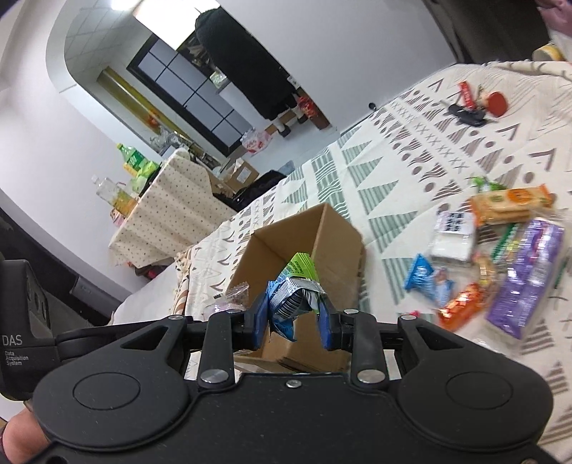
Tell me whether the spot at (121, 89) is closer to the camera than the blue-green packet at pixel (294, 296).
No.
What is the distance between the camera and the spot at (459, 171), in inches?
The spot at (459, 171) sits about 12.3in away.
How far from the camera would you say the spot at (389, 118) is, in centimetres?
I'd say 51.0cm.
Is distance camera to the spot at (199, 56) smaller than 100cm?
No.
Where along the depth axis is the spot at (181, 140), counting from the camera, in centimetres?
Roughly 296.9cm from the viewpoint.
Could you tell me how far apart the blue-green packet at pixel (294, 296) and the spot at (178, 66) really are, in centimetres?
Looks like 343.2cm.
